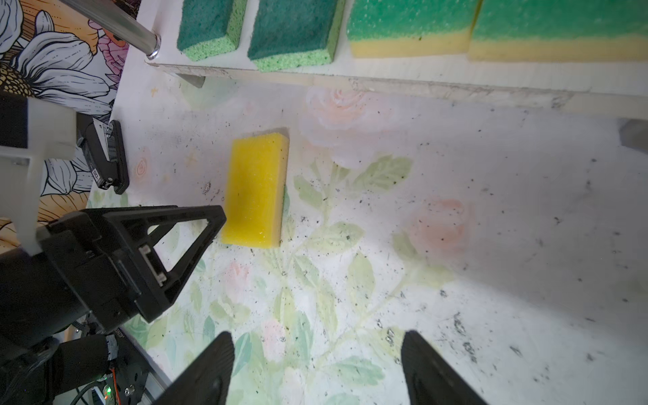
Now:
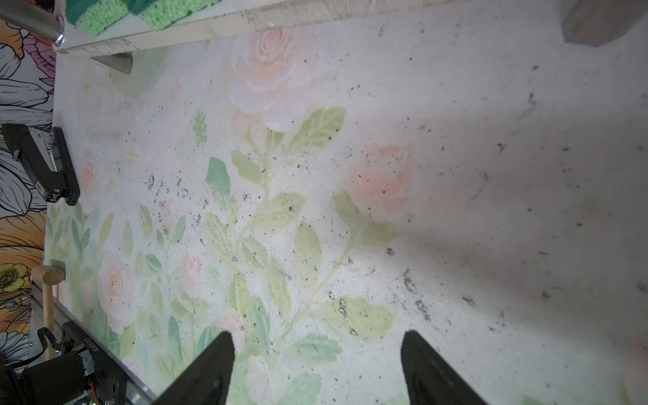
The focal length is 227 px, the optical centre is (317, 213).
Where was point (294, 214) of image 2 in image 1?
[351, 243]
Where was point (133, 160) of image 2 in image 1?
[191, 165]
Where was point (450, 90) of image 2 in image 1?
[513, 164]
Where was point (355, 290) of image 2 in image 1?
[404, 323]
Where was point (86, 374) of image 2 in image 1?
[109, 358]
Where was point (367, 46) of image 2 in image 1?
[439, 111]
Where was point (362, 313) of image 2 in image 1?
hidden
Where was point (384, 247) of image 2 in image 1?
[438, 288]
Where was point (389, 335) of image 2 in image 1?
hidden
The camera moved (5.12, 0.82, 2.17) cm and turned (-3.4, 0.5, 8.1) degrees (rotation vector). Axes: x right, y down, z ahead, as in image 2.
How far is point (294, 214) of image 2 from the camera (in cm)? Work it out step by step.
Same point in image 1: (351, 243)
Lens distortion: small
Without the rotation = (351, 243) rotated by (3.4, -0.5, -8.1) degrees = (352, 224)
Disparity in x = 352 - 294 = 58 px
Pixels from centre = 352 - 317 = 35 px
Depth = (focal length * move right - pixels from centre * move ahead) / disparity = (227 * 5.12 - 35 * 2.17) / 58 = (1162.24 - 75.95) / 58 = 1086.29 / 58 = 18.7 cm
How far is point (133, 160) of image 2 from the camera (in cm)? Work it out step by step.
Same point in image 1: (191, 165)
Lens distortion: small
Without the rotation = (191, 165) rotated by (3.4, -0.5, -8.1) degrees = (180, 169)
Disparity in x = 180 - 133 = 47 px
Pixels from centre = 180 - 317 = -137 px
Depth = (focal length * move right - pixels from centre * move ahead) / disparity = (227 * 5.12 - (-137) * 2.17) / 47 = (1162.24 - (-297.29)) / 47 = 1459.53 / 47 = 31.1 cm
